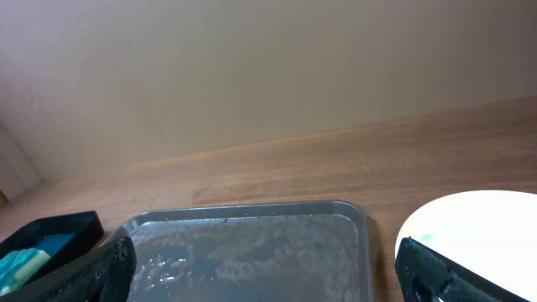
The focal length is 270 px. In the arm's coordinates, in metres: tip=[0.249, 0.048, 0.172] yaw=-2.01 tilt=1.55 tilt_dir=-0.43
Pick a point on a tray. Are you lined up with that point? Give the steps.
Tray: at (252, 226)
Where the gripper would land if lowered vertically: below the image
Gap right in the image: about -0.074 m
Gap up in the image: about 0.231 m
Image right, in the arm's axes = (cos(yaw), sin(yaw)) = (cos(-2.01), sin(-2.01)) = (-0.425, -0.905)
Image up, in the arm's axes = (-sin(yaw), cos(yaw)) = (0.905, -0.425)
Move = gap right * image right + gap up * image up = -0.074 * (-0.425, -0.905) + 0.231 * (0.905, -0.425) = (0.241, -0.031) m
Goal = tip + move = (0.249, 0.048) + (0.241, -0.031) = (0.490, 0.017) m
Distance to move = sqrt(0.241^2 + (-0.031)^2) = 0.243 m
Lined up (within 0.02 m)? 0.243 >= 0.02, so no
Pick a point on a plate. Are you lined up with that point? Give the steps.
Plate: at (478, 222)
Where the gripper would land if lowered vertically: below the image
Gap right in the image: about 0.180 m
Gap up in the image: about 0.153 m
Image right, in the arm's axes = (cos(yaw), sin(yaw)) = (cos(-2.01), sin(-2.01)) = (-0.425, -0.905)
Image up, in the arm's axes = (-sin(yaw), cos(yaw)) = (0.905, -0.425)
Move = gap right * image right + gap up * image up = 0.180 * (-0.425, -0.905) + 0.153 * (0.905, -0.425) = (0.062, -0.228) m
Goal = tip + move = (0.249, 0.048) + (0.062, -0.228) = (0.311, -0.180) m
Distance to move = sqrt(0.062^2 + (-0.228)^2) = 0.236 m
Lined up (within 0.02 m)? 0.236 >= 0.02, so no
